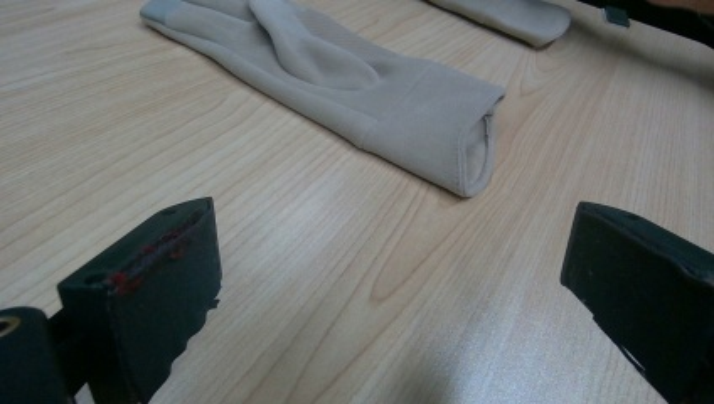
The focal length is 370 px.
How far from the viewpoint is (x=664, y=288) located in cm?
6.4

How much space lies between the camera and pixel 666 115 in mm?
250

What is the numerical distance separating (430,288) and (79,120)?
181 mm

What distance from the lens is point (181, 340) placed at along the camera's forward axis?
0.071 metres

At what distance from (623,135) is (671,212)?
6.3 cm

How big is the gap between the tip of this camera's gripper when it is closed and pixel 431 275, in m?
0.042

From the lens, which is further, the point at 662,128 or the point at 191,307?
the point at 662,128

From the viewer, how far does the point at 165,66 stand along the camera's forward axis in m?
0.214

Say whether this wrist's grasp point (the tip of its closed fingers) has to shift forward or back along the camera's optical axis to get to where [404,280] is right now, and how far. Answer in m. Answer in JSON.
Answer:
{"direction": "forward", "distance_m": 0.027}

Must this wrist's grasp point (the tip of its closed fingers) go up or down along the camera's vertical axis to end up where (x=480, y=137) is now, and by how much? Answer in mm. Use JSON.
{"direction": "up", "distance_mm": 44}

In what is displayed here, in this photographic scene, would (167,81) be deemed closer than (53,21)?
Yes

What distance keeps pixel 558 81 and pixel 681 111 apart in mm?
86

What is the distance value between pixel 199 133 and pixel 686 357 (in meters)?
0.188

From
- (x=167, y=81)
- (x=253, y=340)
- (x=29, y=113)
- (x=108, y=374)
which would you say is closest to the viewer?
(x=108, y=374)

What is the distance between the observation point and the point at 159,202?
0.491ft

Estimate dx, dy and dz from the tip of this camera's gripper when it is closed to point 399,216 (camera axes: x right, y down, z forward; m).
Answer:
(0.009, -0.001, 0.048)

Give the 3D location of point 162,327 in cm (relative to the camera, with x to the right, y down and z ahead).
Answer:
(-3.5, 2.3, 6.5)

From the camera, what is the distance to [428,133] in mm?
195

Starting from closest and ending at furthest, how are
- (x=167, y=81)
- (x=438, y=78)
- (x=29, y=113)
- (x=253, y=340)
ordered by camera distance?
(x=253, y=340) < (x=29, y=113) < (x=167, y=81) < (x=438, y=78)

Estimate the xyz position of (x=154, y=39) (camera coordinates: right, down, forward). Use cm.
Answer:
(-13.0, -10.4, 23.2)

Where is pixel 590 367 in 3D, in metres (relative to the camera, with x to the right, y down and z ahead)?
(0.082, 0.058, 0.127)

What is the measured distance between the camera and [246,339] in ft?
0.389

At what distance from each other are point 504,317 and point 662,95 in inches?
9.82

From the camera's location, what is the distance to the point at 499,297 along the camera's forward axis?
14.1 cm

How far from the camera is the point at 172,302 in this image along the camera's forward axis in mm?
68

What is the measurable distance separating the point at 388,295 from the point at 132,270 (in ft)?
0.309

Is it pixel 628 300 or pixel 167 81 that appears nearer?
pixel 628 300
